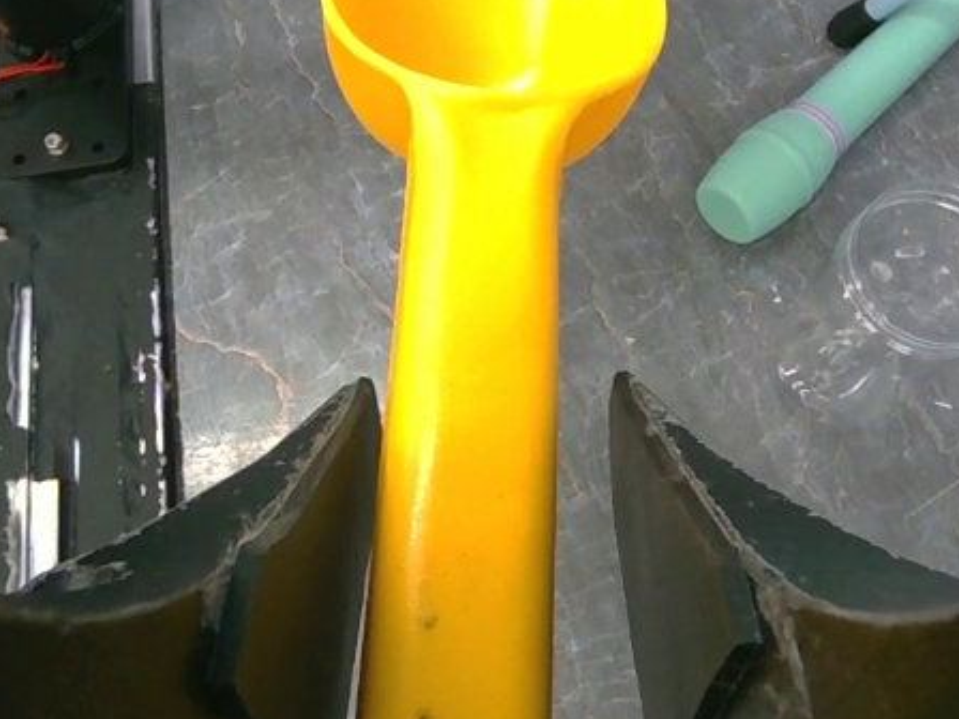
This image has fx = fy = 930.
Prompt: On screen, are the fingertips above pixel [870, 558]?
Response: Yes.

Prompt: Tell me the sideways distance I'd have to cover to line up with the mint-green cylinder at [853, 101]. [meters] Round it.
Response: 0.17 meters right.

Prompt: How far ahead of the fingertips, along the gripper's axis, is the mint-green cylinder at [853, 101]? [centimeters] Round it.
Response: 27 centimeters.

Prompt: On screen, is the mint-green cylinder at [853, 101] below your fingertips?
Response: No.

